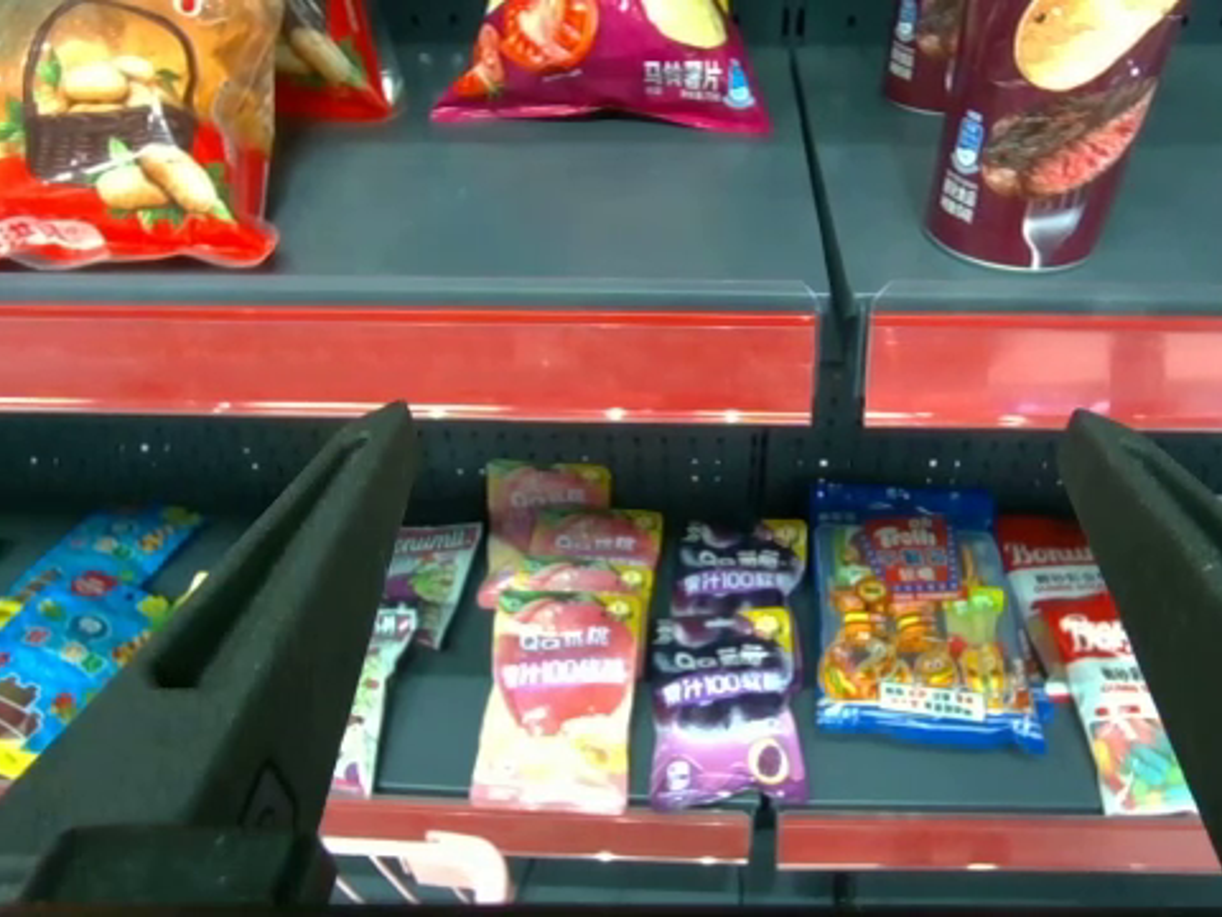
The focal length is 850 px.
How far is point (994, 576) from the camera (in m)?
0.68
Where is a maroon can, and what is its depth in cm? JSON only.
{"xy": [1057, 72], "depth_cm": 27.2}
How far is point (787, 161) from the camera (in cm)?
39.3
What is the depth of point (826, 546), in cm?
69.0
